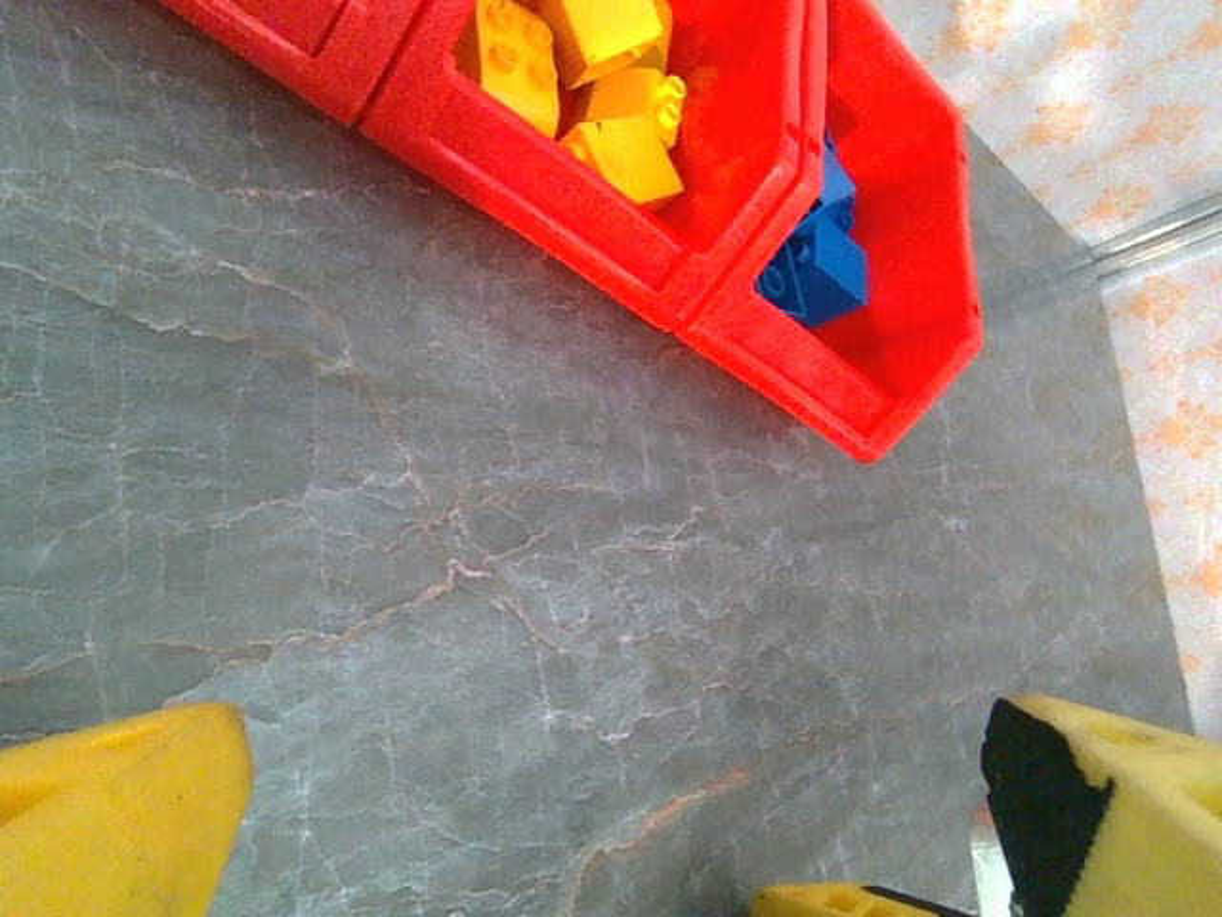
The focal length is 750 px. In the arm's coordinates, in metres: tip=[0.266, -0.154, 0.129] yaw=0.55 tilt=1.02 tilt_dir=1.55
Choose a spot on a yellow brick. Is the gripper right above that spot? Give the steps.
Yellow brick: pixel (506, 42)
Going straight down, the gripper lands at: (286, 737)
Offset right in the picture ≈ 0.033 m
Offset up in the picture ≈ 0.218 m
Picture right, in the arm's axes = (cos(yaw), sin(yaw)) = (cos(0.55), sin(0.55)) = (0.853, 0.523)
Picture up, in the arm's axes = (-sin(yaw), cos(yaw)) = (-0.523, 0.853)
Move = offset right × picture right + offset up × picture up = 0.033 × (0.853, 0.523) + 0.218 × (-0.523, 0.853) = (-0.086, 0.203) m
Target = tip + move = (0.266, -0.154) + (-0.086, 0.203) = (0.180, 0.049) m
Distance to move = √((-0.086)² + 0.203²) = 0.220 m
Lined up (within 0.02 m)? 0.220 ≥ 0.02, so no
